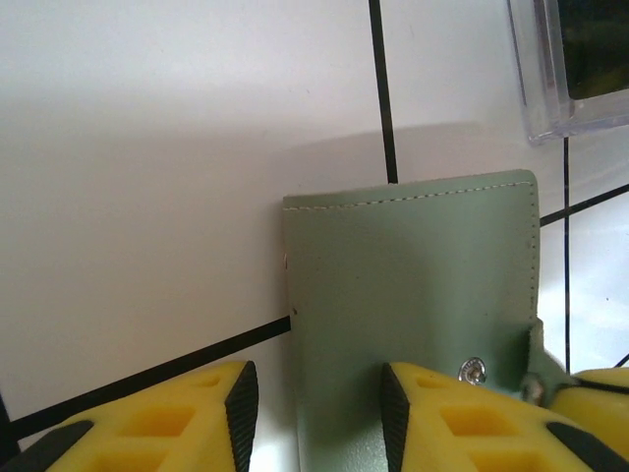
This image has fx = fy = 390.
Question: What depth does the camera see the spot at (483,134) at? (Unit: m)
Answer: 0.132

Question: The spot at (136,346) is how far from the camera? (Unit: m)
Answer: 0.080

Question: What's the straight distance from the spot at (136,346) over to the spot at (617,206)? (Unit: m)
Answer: 0.227

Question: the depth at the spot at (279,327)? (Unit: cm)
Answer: 9.8

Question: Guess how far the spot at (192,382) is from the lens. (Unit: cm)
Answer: 7.9

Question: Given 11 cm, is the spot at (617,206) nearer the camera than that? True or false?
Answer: False

